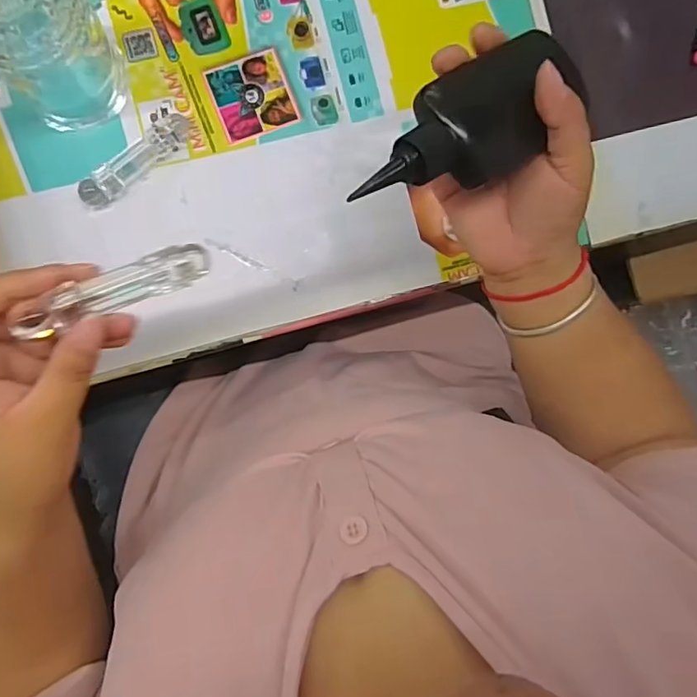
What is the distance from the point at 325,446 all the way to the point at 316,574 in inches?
3.46

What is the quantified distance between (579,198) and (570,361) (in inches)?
4.18

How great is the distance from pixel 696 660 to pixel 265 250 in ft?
1.167

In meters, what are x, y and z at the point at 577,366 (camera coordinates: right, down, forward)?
(0.145, 0.011, 0.354)

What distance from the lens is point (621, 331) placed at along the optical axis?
36.2 centimetres

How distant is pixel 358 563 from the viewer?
0.901ft

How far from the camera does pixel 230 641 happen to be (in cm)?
26.0

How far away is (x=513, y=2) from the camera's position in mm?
449

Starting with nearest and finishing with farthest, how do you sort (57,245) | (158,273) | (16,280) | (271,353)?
(16,280)
(158,273)
(57,245)
(271,353)

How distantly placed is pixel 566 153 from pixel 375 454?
0.630ft

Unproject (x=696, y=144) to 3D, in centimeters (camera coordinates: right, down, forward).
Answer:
(30.0, -17.7, 47.6)

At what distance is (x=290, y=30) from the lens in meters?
0.425

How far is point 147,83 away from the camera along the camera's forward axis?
411mm

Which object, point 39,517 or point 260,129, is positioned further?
point 260,129

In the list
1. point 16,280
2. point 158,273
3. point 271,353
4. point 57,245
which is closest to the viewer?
point 16,280

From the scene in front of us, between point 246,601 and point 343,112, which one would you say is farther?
point 343,112

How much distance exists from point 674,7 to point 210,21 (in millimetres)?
390

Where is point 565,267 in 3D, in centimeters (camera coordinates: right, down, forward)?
(12.8, -4.8, 32.5)

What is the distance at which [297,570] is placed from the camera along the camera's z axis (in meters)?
0.279

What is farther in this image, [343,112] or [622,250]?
[622,250]

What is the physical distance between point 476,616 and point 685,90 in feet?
1.536

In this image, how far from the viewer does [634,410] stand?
36.3 cm

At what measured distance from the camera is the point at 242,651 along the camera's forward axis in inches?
10.06
